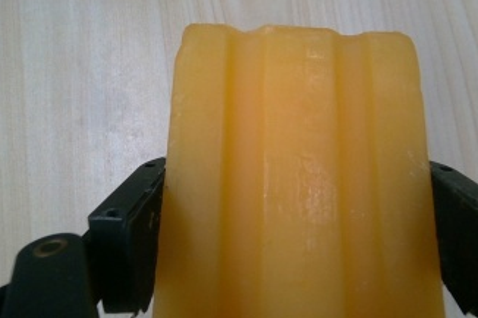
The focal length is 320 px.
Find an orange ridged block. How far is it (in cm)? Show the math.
Pixel: (298, 233)
Edge pixels: (166, 175), (428, 175)
Size in the image = 428 - 166 = 262 px
True size ≈ 6.5 cm
Distance from the camera = focal length · true size / size in the image = 320 · 6.5 / 262 = 7.9 cm
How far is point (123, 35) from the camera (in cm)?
18.6
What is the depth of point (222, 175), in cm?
7.8
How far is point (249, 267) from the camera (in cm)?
7.3
